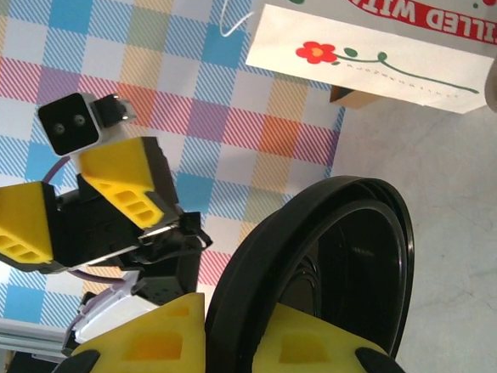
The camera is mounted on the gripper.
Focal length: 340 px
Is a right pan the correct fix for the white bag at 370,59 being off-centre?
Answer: Yes.
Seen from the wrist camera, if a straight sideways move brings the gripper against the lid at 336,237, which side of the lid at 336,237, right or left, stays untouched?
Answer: Right.
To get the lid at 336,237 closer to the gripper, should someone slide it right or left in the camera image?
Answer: Left.
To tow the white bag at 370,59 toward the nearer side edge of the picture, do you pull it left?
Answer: No.
